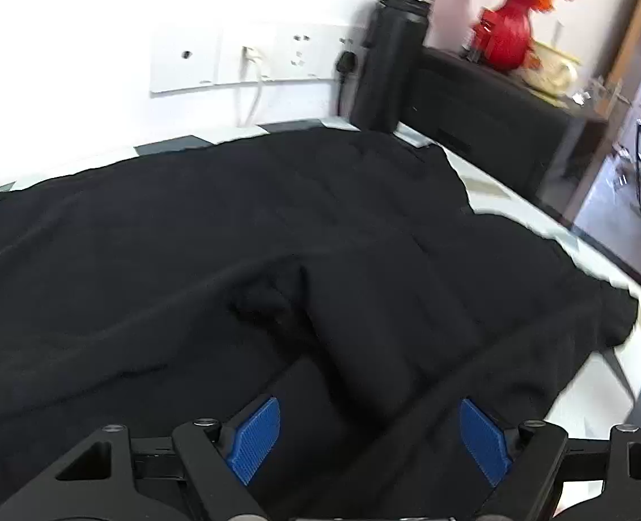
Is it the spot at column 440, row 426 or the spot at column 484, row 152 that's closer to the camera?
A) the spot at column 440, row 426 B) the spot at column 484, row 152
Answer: A
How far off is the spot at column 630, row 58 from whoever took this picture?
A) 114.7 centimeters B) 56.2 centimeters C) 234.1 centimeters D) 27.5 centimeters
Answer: A
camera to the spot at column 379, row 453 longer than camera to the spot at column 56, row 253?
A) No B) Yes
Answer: A
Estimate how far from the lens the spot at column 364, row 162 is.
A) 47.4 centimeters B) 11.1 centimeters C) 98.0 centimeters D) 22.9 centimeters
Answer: A
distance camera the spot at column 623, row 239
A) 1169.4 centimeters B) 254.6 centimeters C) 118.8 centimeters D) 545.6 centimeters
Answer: B
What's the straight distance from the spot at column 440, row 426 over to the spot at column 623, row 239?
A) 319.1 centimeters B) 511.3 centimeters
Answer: A
